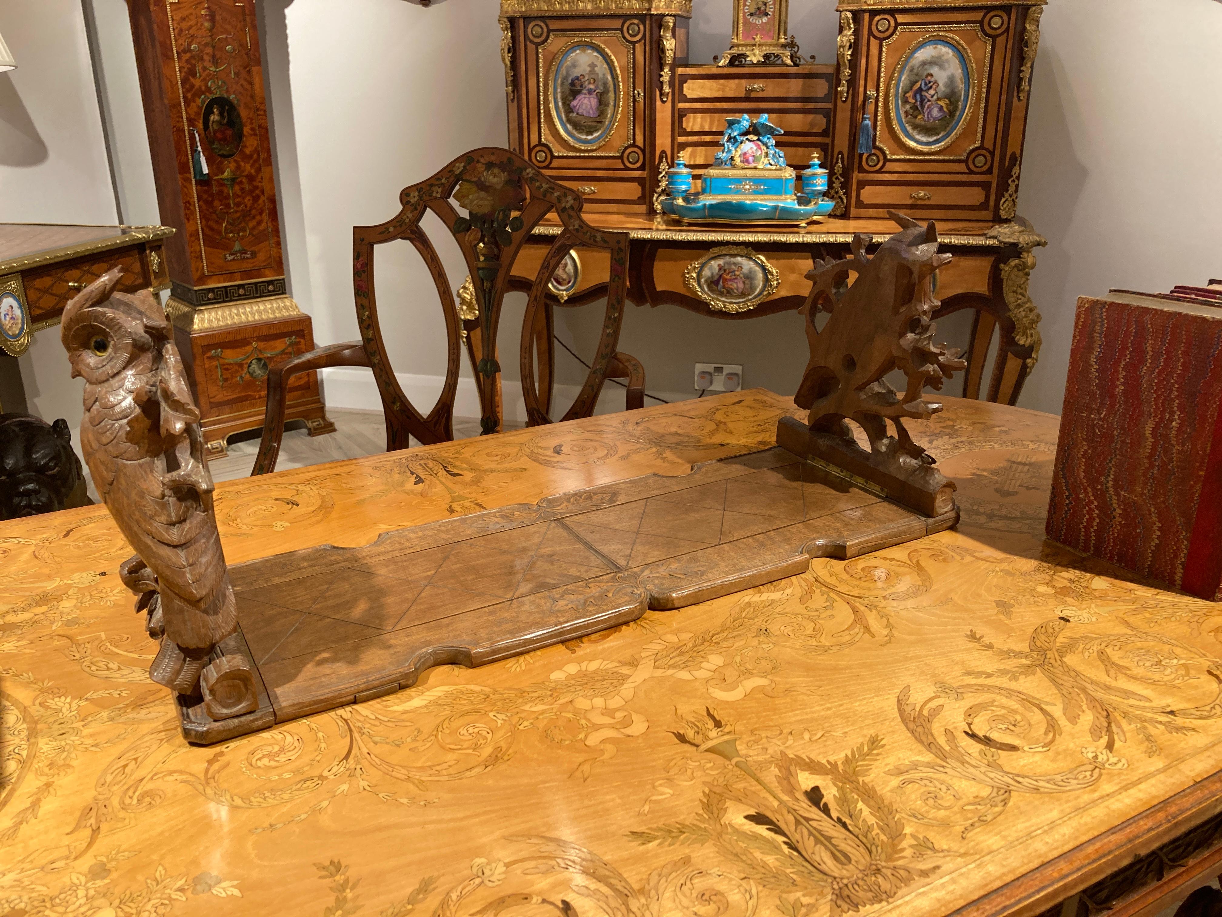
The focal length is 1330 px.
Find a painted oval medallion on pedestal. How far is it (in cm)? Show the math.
Pixel: (931, 93)
Edges: (919, 149), (945, 35)
Size in pixels = √((945 − 919)² + (149 − 35)²) = 117 px
Actual size ≈ 29.4 cm
Distance from the camera = focal length × actual size ÷ size in pixels = 1330 × 29.4 ÷ 117 = 334.2 cm
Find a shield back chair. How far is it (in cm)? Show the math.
Pixel: (479, 297)
Edges: (252, 473), (582, 220)
Size in pixels = √((582 − 252)² + (473 − 220)²) = 416 px
Actual size ≈ 73.2 cm
Distance from the camera = focal length × actual size ÷ size in pixels = 1330 × 73.2 ÷ 416 = 234.0 cm
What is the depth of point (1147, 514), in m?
1.62
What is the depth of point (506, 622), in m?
1.51
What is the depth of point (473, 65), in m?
4.12
